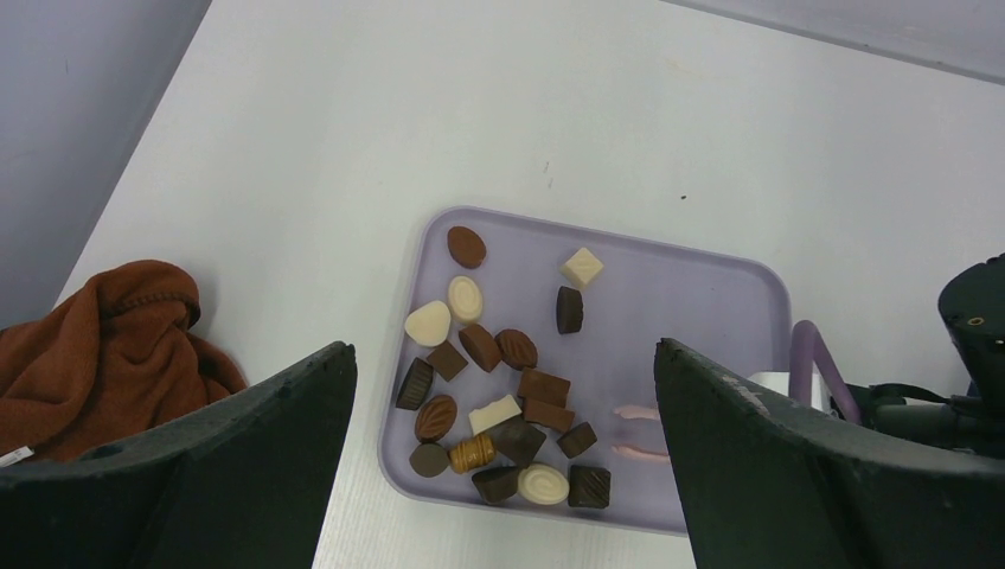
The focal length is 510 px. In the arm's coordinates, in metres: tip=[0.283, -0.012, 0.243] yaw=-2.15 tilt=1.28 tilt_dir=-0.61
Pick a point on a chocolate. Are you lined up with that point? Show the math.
Chocolate: pixel (518, 349)
Going straight down, the gripper lands at: (466, 436)
Error right in the picture ≈ 0.034 m
Error up in the picture ≈ 0.061 m
Picture right, in the arm's axes = (cos(yaw), sin(yaw)) = (cos(-2.15), sin(-2.15)) = (-0.547, -0.837)
Picture up, in the arm's axes = (-sin(yaw), cos(yaw)) = (0.837, -0.547)
Move = error right · picture right + error up · picture up = 0.034 · (-0.547, -0.837) + 0.061 · (0.837, -0.547) = (0.032, -0.062) m
Target = tip + move = (0.283, -0.012) + (0.032, -0.062) = (0.315, -0.074) m
Length of the move = √(0.032² + (-0.062)²) = 0.070 m
Lined up (within 0.02 m)? 0.070 ≥ 0.02, so no
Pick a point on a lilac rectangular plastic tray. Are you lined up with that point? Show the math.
Lilac rectangular plastic tray: pixel (699, 296)
Going straight down, the gripper lands at: (466, 436)
Error right in the picture ≈ 0.188 m
Error up in the picture ≈ 0.114 m
Picture right, in the arm's axes = (cos(yaw), sin(yaw)) = (cos(-2.15), sin(-2.15)) = (-0.547, -0.837)
Picture up, in the arm's axes = (-sin(yaw), cos(yaw)) = (0.837, -0.547)
Move = error right · picture right + error up · picture up = 0.188 · (-0.547, -0.837) + 0.114 · (0.837, -0.547) = (-0.007, -0.220) m
Target = tip + move = (0.283, -0.012) + (-0.007, -0.220) = (0.276, -0.232) m
Length of the move = √((-0.007)² + (-0.220)²) = 0.220 m
Lined up (within 0.02 m)? 0.220 ≥ 0.02, so no
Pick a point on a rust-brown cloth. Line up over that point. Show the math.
Rust-brown cloth: pixel (109, 370)
Going straight down, the gripper lands at: (466, 436)
Error right in the picture ≈ -0.208 m
Error up in the picture ≈ 0.027 m
Picture right, in the arm's axes = (cos(yaw), sin(yaw)) = (cos(-2.15), sin(-2.15)) = (-0.547, -0.837)
Picture up, in the arm's axes = (-sin(yaw), cos(yaw)) = (0.837, -0.547)
Move = error right · picture right + error up · picture up = -0.208 · (-0.547, -0.837) + 0.027 · (0.837, -0.547) = (0.136, 0.159) m
Target = tip + move = (0.283, -0.012) + (0.136, 0.159) = (0.419, 0.147) m
Length of the move = √(0.136² + 0.159²) = 0.209 m
Lined up before moving (within 0.02 m)? 0.209 ≥ 0.02, so no
